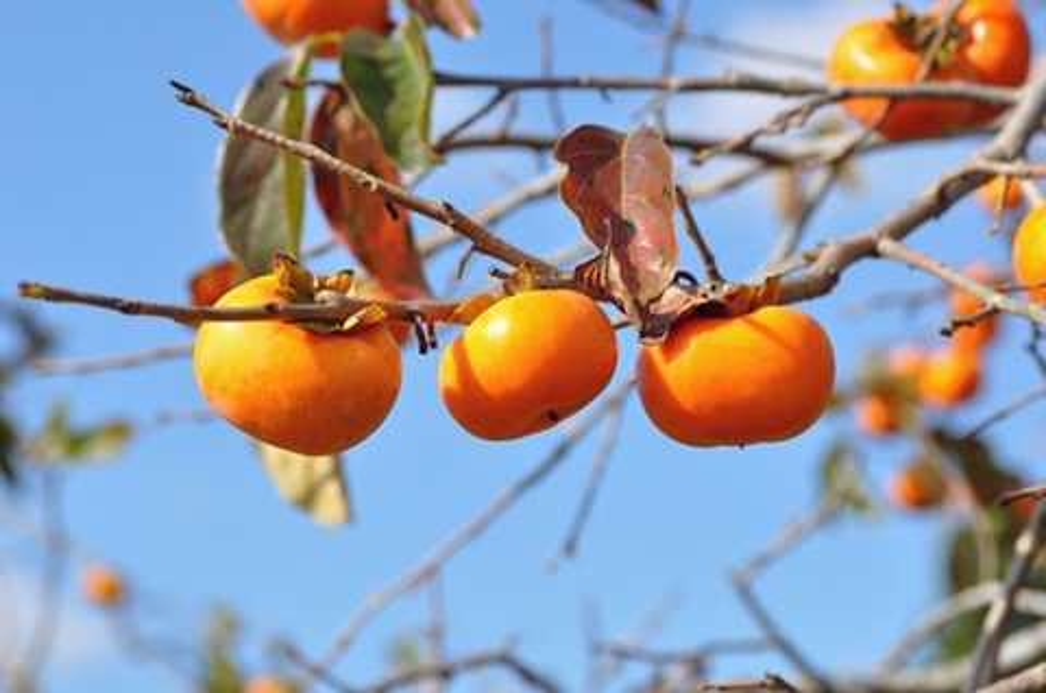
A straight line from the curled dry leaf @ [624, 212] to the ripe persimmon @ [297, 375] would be 14.5 cm long.
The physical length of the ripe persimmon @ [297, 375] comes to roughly 6.4 cm.
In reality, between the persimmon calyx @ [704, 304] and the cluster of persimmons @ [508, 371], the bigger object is the cluster of persimmons.
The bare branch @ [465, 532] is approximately 0.9 cm in width.
